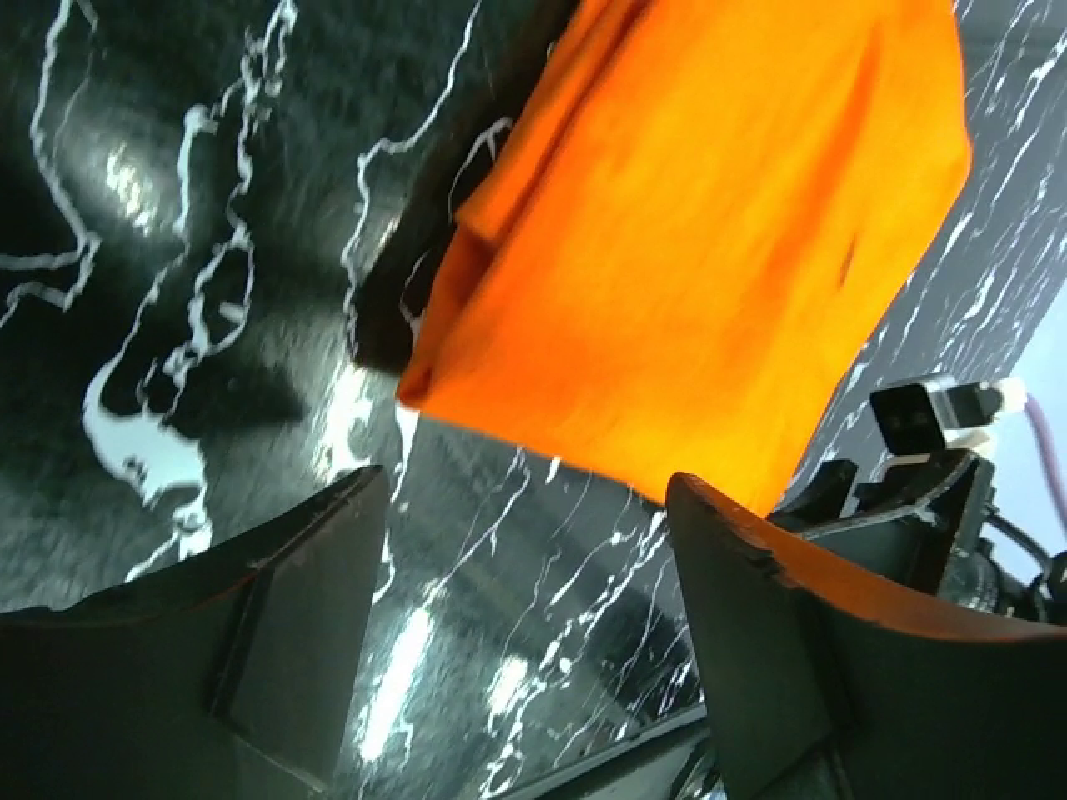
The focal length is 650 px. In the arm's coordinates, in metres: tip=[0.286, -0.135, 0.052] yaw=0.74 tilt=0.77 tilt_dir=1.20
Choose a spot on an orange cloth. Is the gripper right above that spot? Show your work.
Orange cloth: at (721, 187)
Where the gripper would land: (422, 410)
Error right in the picture ~ 0.086 m
Error up in the picture ~ 0.053 m
Picture right, in the arm's axes = (cos(yaw), sin(yaw)) = (cos(0.74), sin(0.74)) = (0.738, 0.674)
Picture up, in the arm's axes = (-sin(yaw), cos(yaw)) = (-0.674, 0.738)
Move = error right * picture right + error up * picture up = 0.086 * (0.738, 0.674) + 0.053 * (-0.674, 0.738) = (0.028, 0.097) m
New position = tip + move = (0.286, -0.135) + (0.028, 0.097) = (0.314, -0.038) m
Length of the move = sqrt(0.028**2 + 0.097**2) = 0.101 m
Lined up (within 0.02 m)? 0.101 >= 0.02, so no
